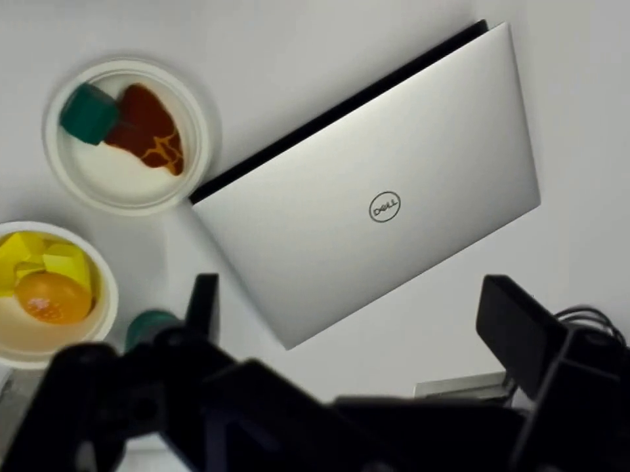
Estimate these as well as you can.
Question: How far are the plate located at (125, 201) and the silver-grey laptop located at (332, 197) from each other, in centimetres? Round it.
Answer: 21

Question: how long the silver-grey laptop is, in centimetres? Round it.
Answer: 35

